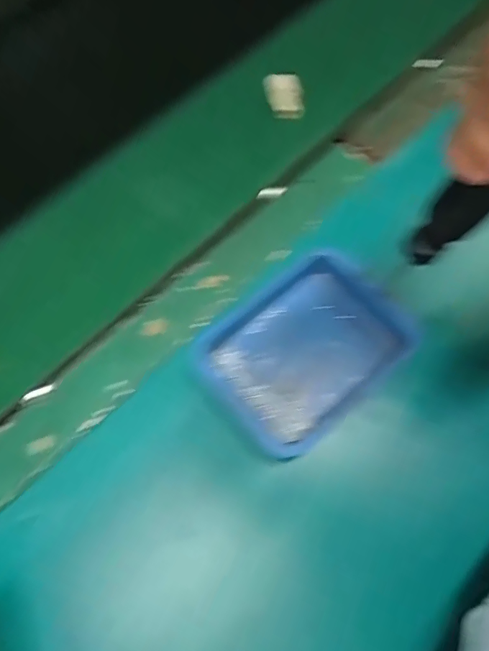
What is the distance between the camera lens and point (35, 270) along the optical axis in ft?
1.495

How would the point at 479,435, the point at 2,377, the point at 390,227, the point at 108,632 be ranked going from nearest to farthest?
the point at 108,632
the point at 479,435
the point at 390,227
the point at 2,377

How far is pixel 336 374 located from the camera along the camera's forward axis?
0.359 m

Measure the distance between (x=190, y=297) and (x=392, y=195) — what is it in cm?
20.7

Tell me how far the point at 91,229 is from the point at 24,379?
16.9cm

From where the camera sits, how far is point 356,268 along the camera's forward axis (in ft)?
1.241

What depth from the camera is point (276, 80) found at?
18.36 inches

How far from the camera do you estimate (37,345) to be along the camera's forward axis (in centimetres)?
46.0

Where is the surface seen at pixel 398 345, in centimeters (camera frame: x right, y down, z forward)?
(12.5, 1.7, 35.7)

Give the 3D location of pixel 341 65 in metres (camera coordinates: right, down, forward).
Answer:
(0.185, -0.495, 0.894)

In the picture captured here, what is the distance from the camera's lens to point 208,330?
0.369 meters

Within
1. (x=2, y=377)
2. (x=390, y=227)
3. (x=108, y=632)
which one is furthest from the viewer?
(x=2, y=377)

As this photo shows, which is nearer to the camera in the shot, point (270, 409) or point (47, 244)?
point (270, 409)

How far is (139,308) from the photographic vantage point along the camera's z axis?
0.384 m

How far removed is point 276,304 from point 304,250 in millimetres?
58

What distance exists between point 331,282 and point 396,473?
0.170 metres

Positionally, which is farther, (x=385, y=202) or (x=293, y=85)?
(x=293, y=85)

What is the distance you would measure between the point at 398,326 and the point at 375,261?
0.198 ft

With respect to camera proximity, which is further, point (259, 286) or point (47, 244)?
point (47, 244)

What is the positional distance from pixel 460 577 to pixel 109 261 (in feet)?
1.409

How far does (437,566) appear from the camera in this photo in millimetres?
337

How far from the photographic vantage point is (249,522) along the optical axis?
354 millimetres

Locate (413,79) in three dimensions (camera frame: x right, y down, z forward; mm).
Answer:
(176, -255, 486)
